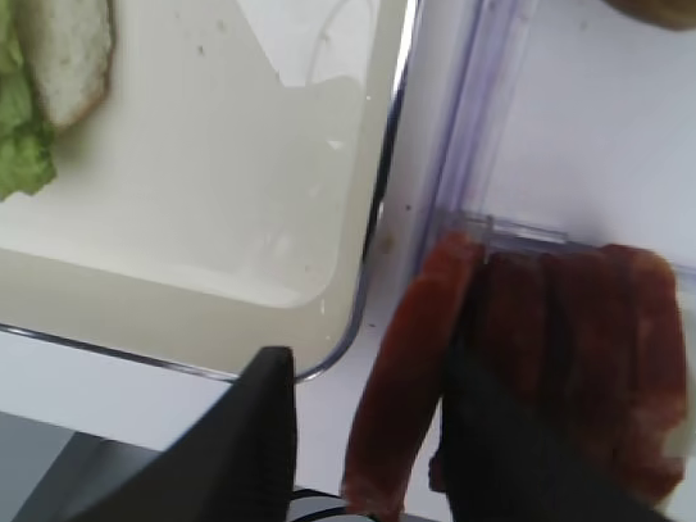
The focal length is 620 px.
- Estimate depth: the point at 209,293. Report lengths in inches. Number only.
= 7.6
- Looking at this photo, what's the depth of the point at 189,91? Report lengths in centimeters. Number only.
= 16.4
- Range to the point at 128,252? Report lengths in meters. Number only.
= 0.191
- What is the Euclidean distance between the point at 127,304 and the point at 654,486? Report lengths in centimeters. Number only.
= 14.3
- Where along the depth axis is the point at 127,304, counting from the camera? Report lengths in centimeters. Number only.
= 18.8
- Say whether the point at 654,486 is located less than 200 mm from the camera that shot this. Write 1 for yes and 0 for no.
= 1
